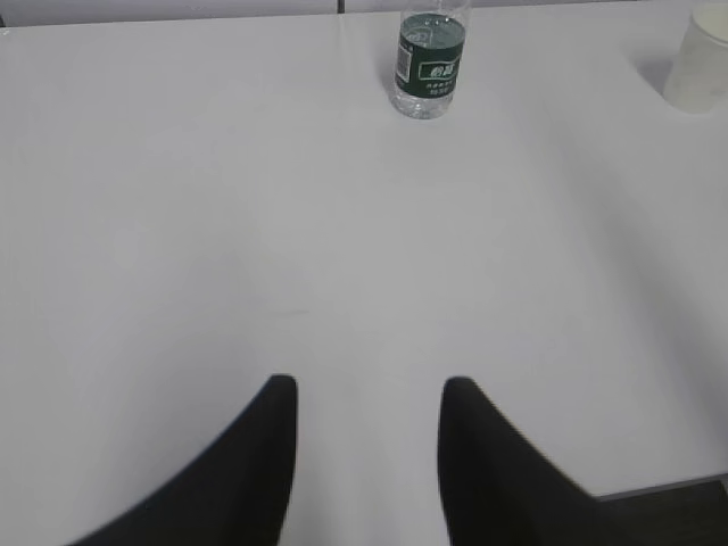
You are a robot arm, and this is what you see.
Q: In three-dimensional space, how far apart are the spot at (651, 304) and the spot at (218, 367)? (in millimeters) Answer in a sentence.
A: I get 314 millimeters.
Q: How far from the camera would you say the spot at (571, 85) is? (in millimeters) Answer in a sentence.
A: The camera is 604 millimeters from the spot at (571, 85).
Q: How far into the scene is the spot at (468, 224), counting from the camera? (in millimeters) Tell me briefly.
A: 464 millimeters or so.
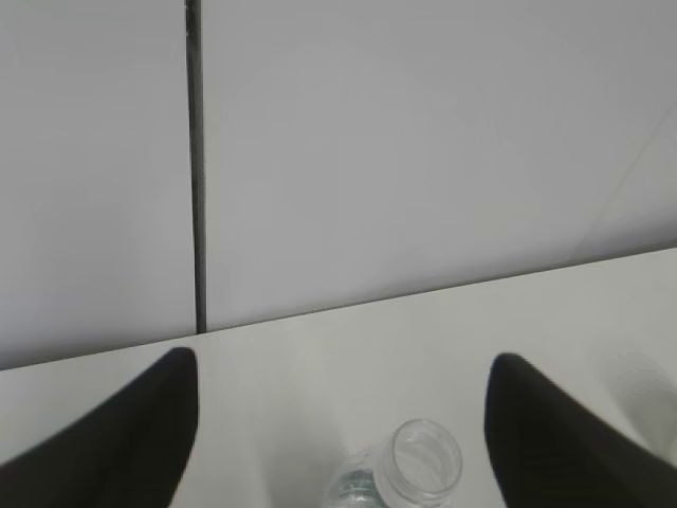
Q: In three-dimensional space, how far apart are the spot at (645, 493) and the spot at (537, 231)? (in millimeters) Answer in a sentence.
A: I get 484 millimeters.
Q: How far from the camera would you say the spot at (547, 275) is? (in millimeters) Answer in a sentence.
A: The camera is 556 millimeters from the spot at (547, 275).
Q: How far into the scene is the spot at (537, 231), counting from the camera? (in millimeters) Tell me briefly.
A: 525 millimeters or so.
